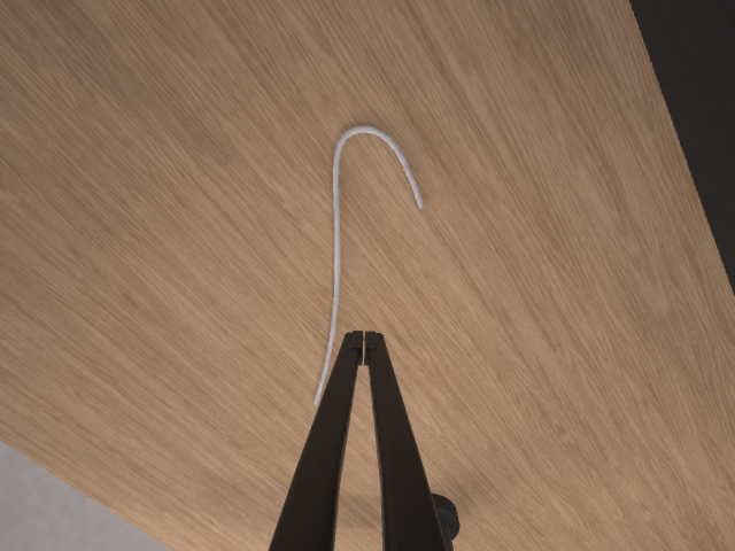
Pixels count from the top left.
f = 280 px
Relative to pixel 640,217, pixel 209,340 is further back by 67 millimeters.
Of pixel 238,385 and pixel 156,502, the camera is closer to pixel 238,385.
Measured point to point, pixel 194,532 and pixel 640,217 are 719 millimeters apart.
The depth of pixel 37,72 is 231 millimeters.
The depth of pixel 194,532 is 451 millimeters.
